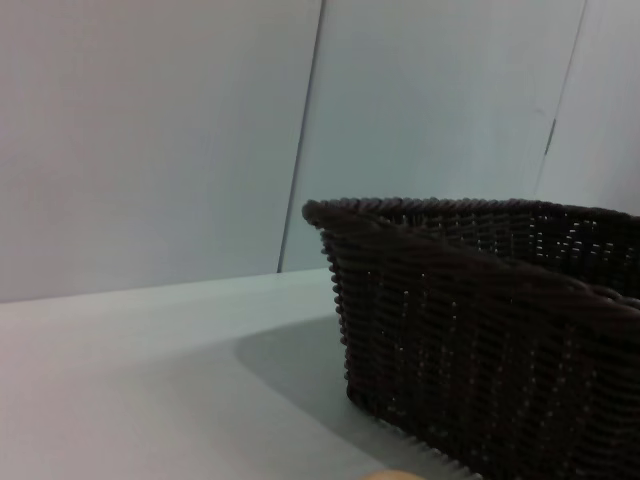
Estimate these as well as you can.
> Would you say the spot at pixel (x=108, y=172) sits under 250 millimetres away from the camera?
no
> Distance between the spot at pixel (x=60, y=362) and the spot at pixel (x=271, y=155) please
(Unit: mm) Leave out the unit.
220
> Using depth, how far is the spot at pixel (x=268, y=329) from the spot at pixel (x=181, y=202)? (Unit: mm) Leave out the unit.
112
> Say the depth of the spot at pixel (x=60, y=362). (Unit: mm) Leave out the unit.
340
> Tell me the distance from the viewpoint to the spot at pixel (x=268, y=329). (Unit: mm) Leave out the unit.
427
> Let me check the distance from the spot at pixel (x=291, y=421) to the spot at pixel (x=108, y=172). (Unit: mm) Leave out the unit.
202
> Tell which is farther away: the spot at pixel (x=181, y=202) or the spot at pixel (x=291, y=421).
spot at pixel (x=181, y=202)
